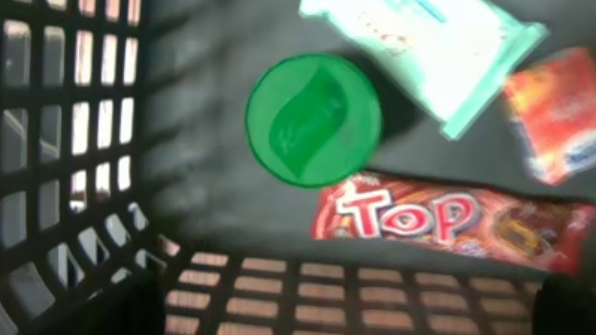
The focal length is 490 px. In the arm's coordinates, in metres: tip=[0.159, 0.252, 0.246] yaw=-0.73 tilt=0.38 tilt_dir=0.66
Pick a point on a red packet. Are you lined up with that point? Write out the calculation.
Red packet: pixel (556, 94)
Where the gripper would land: (322, 175)
Gap right in the image: about 0.144 m
Gap up in the image: about 0.037 m
Image right, in the arm's axes = (cos(yaw), sin(yaw)) = (cos(-0.73), sin(-0.73)) = (0.745, -0.667)
Image up, in the arm's axes = (-sin(yaw), cos(yaw)) = (0.667, 0.745)
Move = gap right * image right + gap up * image up = 0.144 * (0.745, -0.667) + 0.037 * (0.667, 0.745) = (0.132, -0.068) m
Target = tip + move = (0.159, 0.252) + (0.132, -0.068) = (0.291, 0.184) m
Length of the move = sqrt(0.132^2 + (-0.068)^2) = 0.148 m
Lined up (within 0.02 m)? 0.148 >= 0.02, so no
